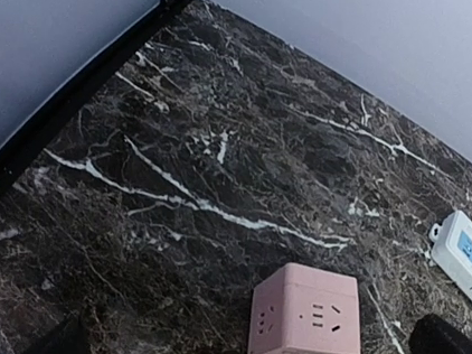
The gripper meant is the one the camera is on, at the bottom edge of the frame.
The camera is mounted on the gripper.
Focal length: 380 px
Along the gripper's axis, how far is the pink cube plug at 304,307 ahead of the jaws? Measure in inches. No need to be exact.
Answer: Looks like 4 inches.
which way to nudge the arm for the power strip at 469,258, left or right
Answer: Confirmed: right.
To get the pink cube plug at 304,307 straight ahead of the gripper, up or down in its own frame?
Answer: Go down.
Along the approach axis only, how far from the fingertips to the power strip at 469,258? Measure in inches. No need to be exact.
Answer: That'd be 9 inches.
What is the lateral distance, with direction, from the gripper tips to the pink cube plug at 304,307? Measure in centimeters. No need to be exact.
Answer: Just about 3 centimeters to the right.
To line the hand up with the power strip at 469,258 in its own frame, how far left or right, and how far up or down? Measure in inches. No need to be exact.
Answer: You'd move 10 inches to the right and 7 inches down.
